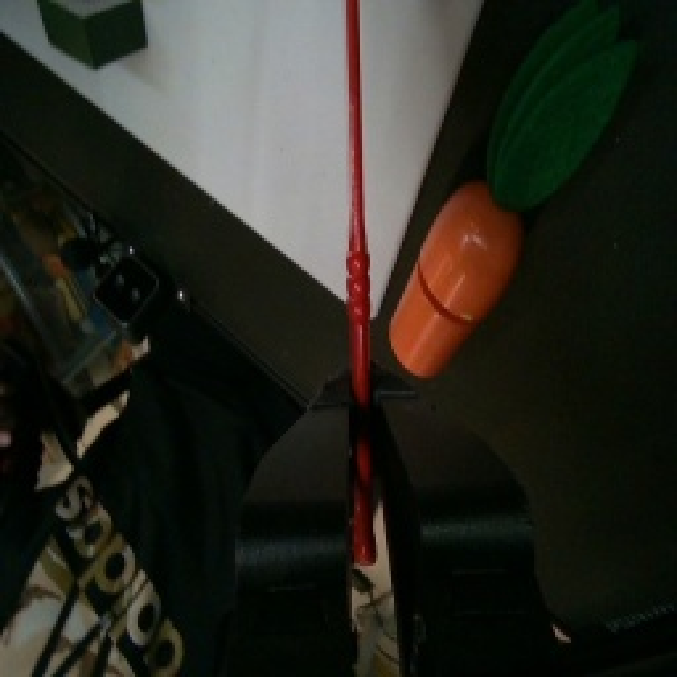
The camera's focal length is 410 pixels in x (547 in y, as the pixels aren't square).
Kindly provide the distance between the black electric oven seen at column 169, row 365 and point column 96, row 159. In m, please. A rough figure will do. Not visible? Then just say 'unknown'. unknown
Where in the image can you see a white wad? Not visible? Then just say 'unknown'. unknown
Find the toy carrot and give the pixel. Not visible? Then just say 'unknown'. column 445, row 289
